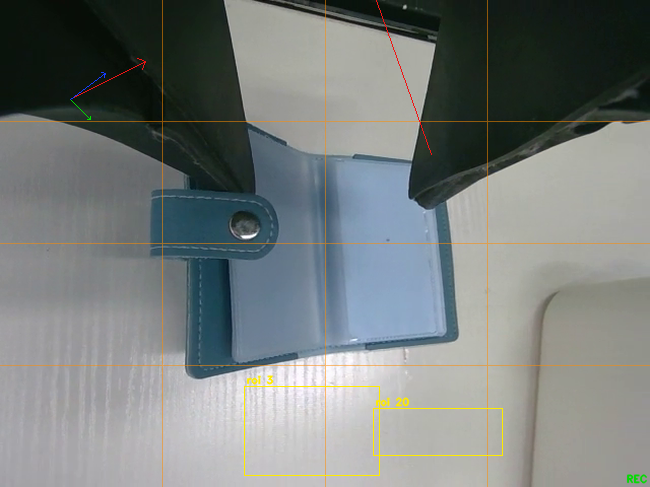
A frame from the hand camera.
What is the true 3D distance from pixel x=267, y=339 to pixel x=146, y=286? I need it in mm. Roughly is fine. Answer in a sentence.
The distance separating pixel x=267, y=339 and pixel x=146, y=286 is roughly 68 millimetres.
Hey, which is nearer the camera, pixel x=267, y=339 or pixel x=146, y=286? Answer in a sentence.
Of pixel x=267, y=339 and pixel x=146, y=286, the lower depth value goes to pixel x=267, y=339.
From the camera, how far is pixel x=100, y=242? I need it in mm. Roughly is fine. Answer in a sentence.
Relative to the camera, pixel x=100, y=242 sits at a depth of 172 millimetres.
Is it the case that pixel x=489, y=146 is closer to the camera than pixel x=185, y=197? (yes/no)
yes
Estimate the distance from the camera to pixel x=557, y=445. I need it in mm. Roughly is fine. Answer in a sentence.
Seen from the camera, pixel x=557, y=445 lies at a depth of 202 millimetres.
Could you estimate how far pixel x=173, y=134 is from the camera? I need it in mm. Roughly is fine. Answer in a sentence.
As far as I can tell, pixel x=173, y=134 is 79 millimetres from the camera.
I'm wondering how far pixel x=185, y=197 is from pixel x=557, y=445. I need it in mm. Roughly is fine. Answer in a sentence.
Measured in 3D, the distance from pixel x=557, y=445 to pixel x=185, y=197 is 216 millimetres.
